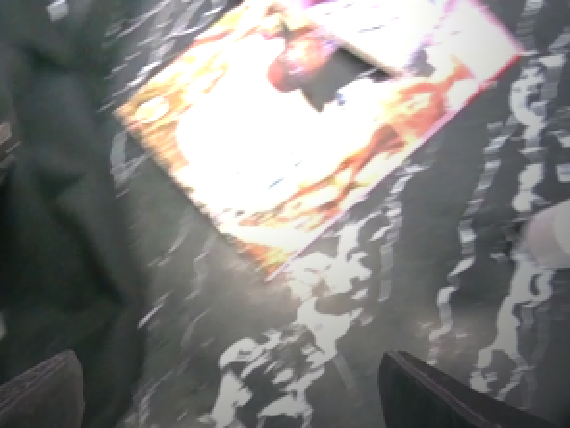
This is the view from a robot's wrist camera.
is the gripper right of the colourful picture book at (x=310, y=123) no
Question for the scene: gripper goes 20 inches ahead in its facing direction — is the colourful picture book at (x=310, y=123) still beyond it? no
